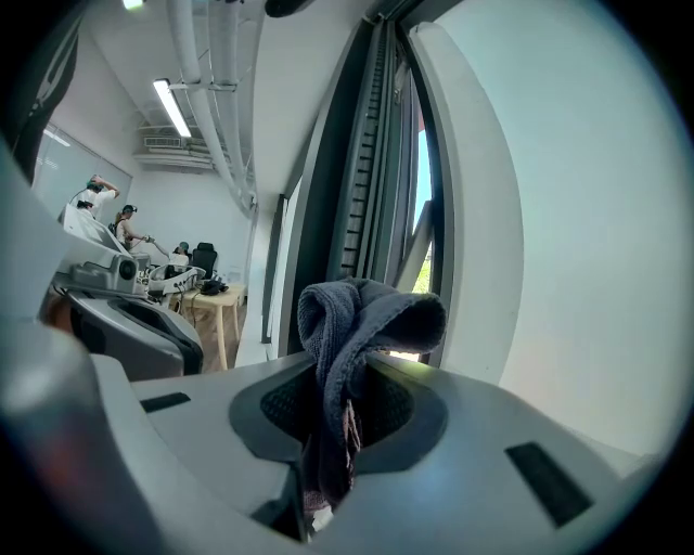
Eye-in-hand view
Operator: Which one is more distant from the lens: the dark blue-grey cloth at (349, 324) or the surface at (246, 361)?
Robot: surface at (246, 361)
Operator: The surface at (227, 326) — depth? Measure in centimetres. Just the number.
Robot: 192.7
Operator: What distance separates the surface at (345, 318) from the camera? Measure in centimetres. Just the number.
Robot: 8.5
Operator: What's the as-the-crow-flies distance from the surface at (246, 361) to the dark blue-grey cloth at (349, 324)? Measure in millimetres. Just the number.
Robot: 1853
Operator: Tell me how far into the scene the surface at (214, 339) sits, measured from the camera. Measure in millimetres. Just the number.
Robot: 1590
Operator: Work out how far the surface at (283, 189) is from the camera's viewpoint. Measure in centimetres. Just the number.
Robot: 146.5
